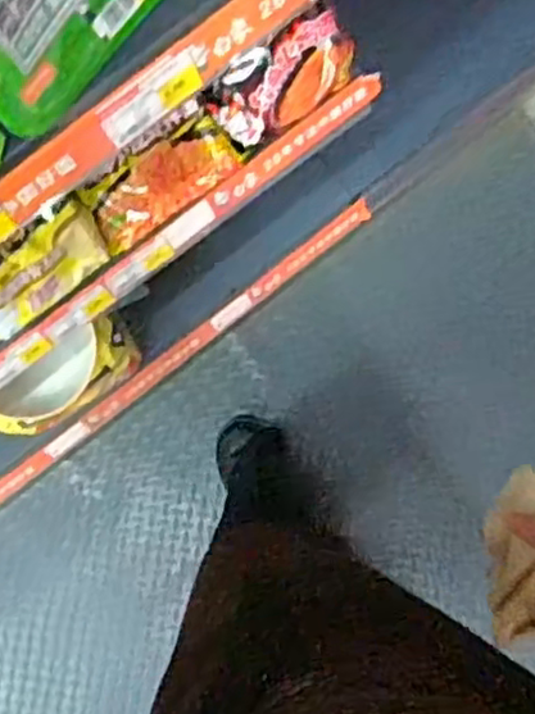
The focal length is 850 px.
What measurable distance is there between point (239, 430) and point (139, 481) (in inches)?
7.53

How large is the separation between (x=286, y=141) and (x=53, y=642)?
3.138ft

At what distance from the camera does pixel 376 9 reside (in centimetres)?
124.3

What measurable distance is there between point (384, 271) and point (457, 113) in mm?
295

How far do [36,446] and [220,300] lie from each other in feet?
1.197

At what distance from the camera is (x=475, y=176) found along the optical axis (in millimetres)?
1469

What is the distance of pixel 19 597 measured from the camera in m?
1.401

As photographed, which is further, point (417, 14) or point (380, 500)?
point (380, 500)

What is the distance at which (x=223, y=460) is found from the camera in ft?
4.563

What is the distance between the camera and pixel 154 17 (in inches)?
22.11

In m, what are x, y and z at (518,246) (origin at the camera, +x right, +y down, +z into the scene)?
(0.454, -0.199, 1.530)

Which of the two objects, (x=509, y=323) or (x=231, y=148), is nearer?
(x=231, y=148)

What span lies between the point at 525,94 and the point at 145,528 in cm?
98.7

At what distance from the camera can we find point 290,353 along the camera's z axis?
59.08 inches

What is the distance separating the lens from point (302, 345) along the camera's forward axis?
4.963 ft

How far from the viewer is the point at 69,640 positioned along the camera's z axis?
140.3 cm

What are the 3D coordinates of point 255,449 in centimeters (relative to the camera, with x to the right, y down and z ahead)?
(-1.9, 15.2, 139.6)

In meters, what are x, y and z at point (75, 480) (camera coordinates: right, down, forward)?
(-0.317, 0.203, 1.393)

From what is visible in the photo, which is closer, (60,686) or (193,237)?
(193,237)

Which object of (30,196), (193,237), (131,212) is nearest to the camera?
(30,196)

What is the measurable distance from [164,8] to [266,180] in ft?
1.149

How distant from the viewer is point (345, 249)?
148.2 centimetres

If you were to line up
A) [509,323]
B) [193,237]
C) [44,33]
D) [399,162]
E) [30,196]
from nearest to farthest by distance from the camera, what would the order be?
[44,33] → [30,196] → [193,237] → [399,162] → [509,323]
